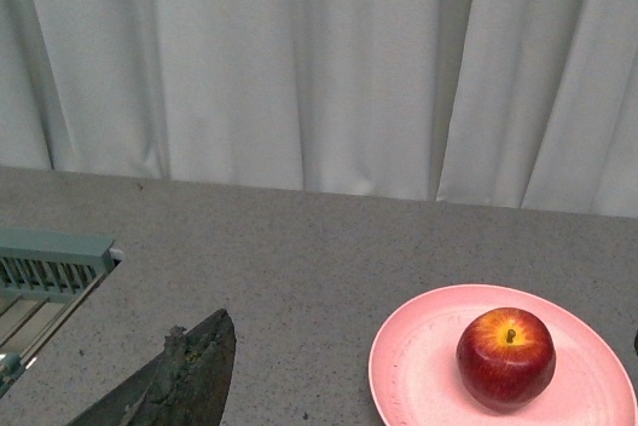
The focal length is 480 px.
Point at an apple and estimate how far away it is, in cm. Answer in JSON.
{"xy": [505, 351], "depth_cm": 37.7}
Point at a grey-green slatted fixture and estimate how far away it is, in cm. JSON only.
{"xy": [50, 269], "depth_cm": 59.8}
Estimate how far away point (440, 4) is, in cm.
58.7
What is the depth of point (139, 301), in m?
0.52
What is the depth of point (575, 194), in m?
0.70
